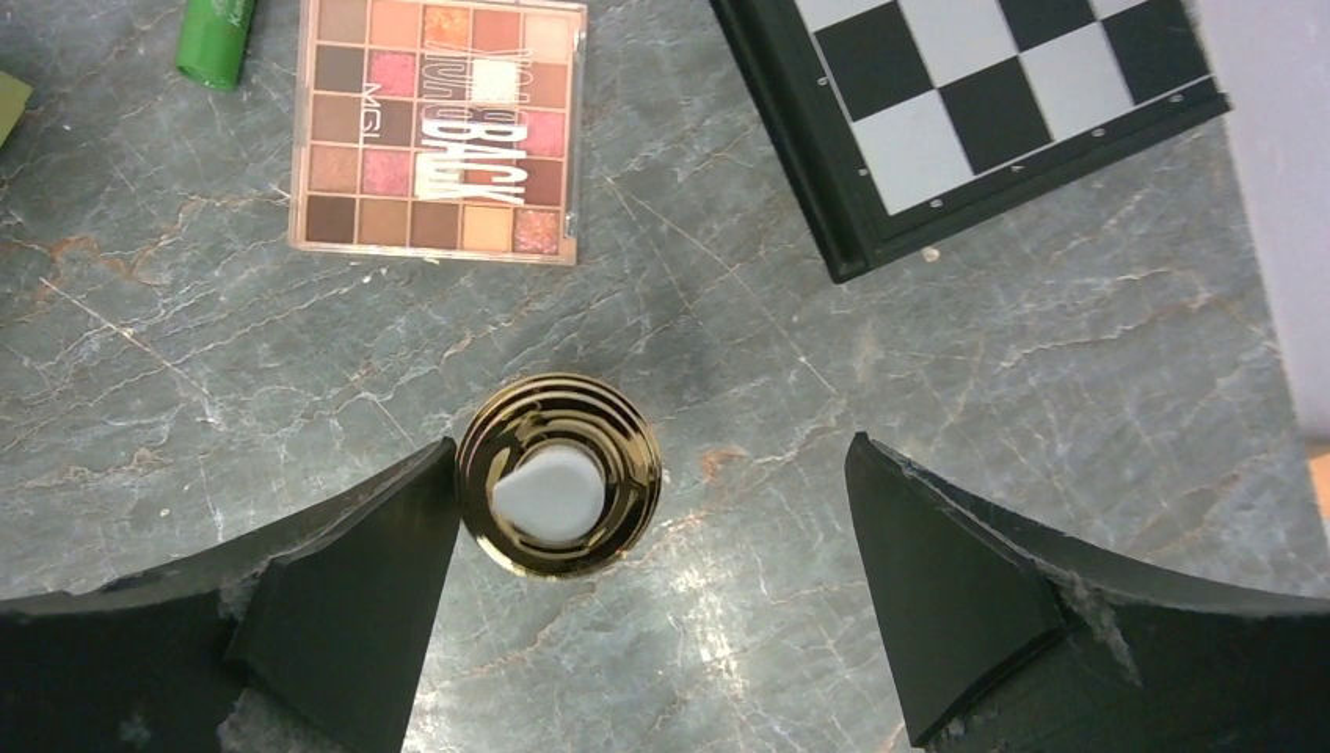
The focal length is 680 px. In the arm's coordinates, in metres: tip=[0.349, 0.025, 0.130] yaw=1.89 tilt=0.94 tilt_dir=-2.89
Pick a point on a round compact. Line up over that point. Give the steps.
Round compact: pixel (560, 451)
Spot straight below the gripper: (654, 454)
Offset right in the image ≈ -0.019 m
Offset up in the image ≈ 0.002 m
Image right, in the arm's axes = (cos(yaw), sin(yaw)) = (cos(1.89), sin(1.89)) = (-0.314, 0.949)
Image up, in the arm's axes = (-sin(yaw), cos(yaw)) = (-0.949, -0.314)
Move = offset right × image right + offset up × image up = -0.019 × (-0.314, 0.949) + 0.002 × (-0.949, -0.314) = (0.004, -0.019) m
Goal = tip + move = (0.349, 0.025) + (0.004, -0.019) = (0.353, 0.006) m
Distance to move = √(0.004² + (-0.019)²) = 0.019 m
Lined up already (within 0.02 m)? 0.019 < 0.02, so yes
